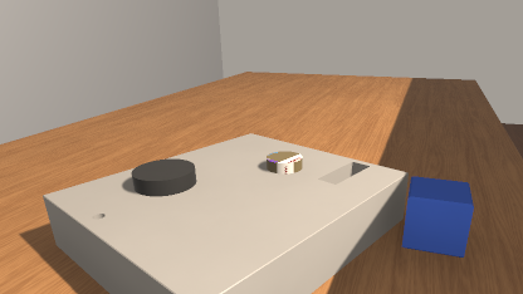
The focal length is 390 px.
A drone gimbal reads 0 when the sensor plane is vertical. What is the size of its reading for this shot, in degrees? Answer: 18
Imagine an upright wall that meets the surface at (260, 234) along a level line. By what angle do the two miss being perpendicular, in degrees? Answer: 0
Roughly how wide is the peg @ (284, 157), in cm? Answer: 3.0
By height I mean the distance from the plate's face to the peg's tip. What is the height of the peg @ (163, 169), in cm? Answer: 1.2
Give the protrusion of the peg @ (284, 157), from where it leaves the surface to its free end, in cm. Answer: 0.9
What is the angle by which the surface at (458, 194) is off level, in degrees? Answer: 0
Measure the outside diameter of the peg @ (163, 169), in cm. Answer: 4.6
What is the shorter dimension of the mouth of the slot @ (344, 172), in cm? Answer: 1.7
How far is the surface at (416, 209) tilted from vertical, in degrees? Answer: 0
